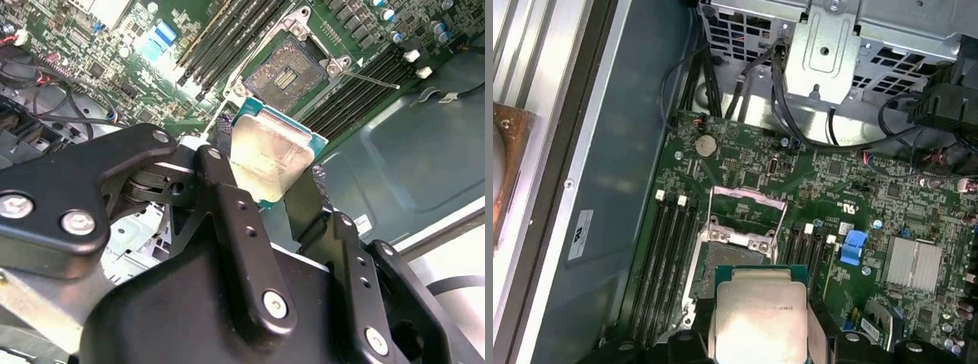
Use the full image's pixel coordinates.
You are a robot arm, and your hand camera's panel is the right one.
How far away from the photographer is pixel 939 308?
29.4 centimetres

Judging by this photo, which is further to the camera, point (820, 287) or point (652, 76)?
point (820, 287)

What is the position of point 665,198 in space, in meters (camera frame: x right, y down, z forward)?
(-0.063, 0.015, 0.299)

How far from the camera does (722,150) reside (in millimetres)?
312

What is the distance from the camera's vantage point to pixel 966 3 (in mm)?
213

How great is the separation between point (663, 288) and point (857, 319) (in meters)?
0.174

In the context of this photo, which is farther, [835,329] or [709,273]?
[709,273]

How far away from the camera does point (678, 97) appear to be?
333 millimetres

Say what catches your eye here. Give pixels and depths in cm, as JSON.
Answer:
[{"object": "cpu cover", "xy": [762, 199], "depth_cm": 30.6}]

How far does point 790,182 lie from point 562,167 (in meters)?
0.199

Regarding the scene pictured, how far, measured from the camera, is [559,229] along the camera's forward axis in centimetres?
16.0

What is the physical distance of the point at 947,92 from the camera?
23.2 cm

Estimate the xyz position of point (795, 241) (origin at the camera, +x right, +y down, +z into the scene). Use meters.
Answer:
(0.054, 0.054, 0.298)

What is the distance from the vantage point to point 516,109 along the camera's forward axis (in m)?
0.330

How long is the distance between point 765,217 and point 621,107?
16.5 cm

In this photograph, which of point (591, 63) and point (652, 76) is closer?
point (591, 63)

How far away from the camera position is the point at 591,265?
0.732 feet

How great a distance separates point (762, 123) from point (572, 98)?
0.645ft
